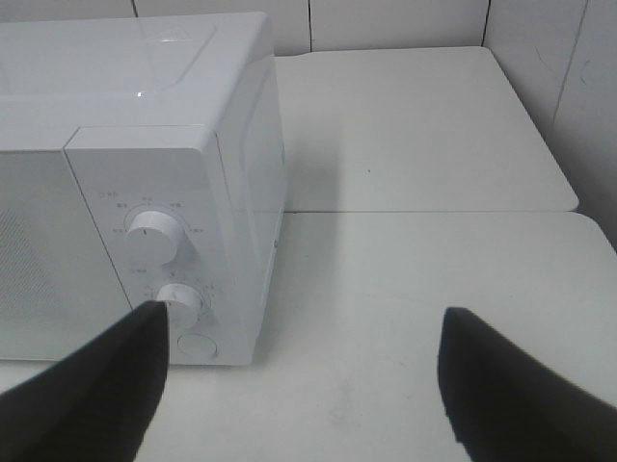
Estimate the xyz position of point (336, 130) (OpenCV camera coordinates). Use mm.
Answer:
(45, -137, 790)

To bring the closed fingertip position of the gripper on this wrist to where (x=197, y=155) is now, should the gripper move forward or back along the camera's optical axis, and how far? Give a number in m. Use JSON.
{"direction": "forward", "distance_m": 0.189}

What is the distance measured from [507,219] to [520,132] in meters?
0.213

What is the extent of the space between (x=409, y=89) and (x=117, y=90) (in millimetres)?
622

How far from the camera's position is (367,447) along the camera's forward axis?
1.303 ft

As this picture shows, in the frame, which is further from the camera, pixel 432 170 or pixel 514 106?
pixel 514 106

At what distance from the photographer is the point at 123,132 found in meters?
0.324

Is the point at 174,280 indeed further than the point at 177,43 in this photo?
No

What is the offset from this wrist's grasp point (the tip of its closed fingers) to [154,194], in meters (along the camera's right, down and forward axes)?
(-0.106, -0.044, 0.210)

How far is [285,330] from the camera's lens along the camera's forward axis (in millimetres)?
493

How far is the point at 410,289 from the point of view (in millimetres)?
523

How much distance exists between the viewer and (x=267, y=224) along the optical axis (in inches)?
20.06

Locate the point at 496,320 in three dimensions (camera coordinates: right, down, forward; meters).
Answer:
(0.187, 0.107, 0.483)

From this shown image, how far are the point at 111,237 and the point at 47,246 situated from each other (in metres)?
0.053

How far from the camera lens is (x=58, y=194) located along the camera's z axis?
336 millimetres

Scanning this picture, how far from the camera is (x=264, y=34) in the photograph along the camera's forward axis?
50.2 cm

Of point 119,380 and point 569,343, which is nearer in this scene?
point 119,380

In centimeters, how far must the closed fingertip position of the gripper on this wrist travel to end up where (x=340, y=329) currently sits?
37.9

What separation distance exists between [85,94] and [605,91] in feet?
1.963

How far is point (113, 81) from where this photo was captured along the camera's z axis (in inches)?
15.32

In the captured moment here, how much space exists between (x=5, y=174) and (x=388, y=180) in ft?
1.547

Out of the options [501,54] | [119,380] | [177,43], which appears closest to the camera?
[119,380]

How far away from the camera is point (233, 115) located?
0.378 m

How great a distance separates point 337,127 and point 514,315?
427mm

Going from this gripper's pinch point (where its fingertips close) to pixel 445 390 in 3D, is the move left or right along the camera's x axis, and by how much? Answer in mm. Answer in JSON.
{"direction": "right", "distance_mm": 33}

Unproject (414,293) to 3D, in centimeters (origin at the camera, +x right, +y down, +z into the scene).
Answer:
(11.3, 8.6, 51.8)

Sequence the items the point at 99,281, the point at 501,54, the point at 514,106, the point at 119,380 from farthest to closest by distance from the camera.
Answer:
1. the point at 501,54
2. the point at 514,106
3. the point at 99,281
4. the point at 119,380
